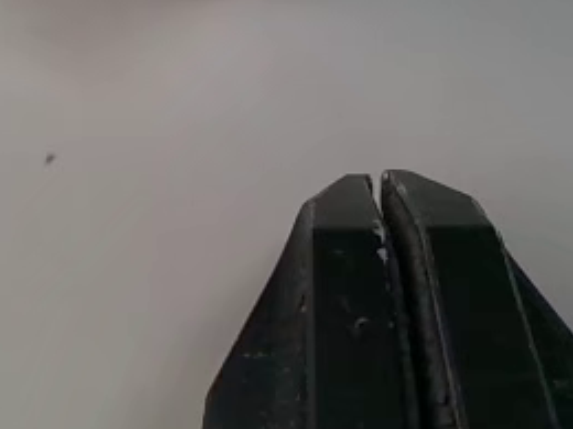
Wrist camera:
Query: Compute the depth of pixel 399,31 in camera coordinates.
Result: 12.4 centimetres
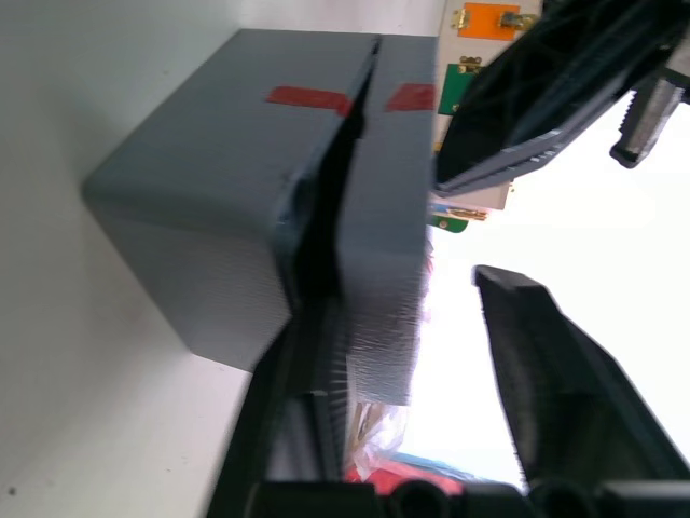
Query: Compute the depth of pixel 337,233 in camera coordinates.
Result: 7.2 centimetres
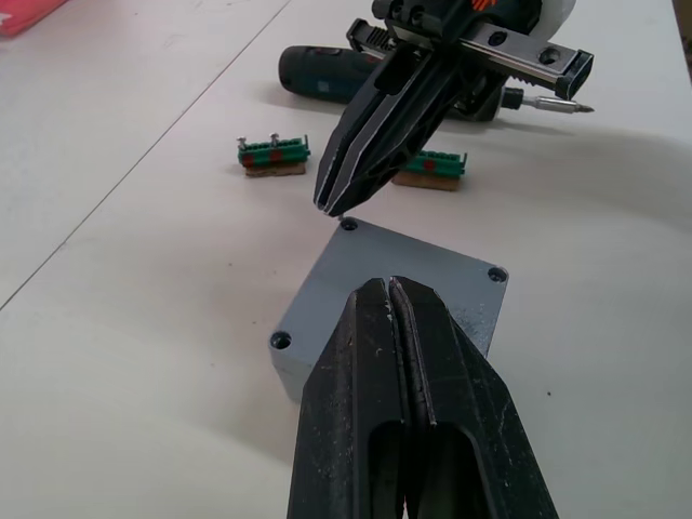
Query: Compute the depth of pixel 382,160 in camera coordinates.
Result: 16.6 centimetres
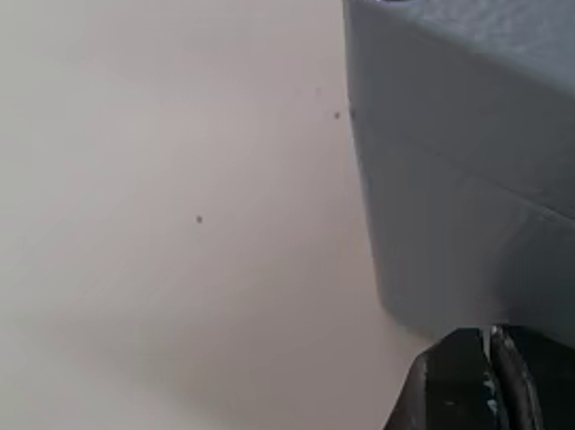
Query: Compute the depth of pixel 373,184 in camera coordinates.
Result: 9.3 centimetres
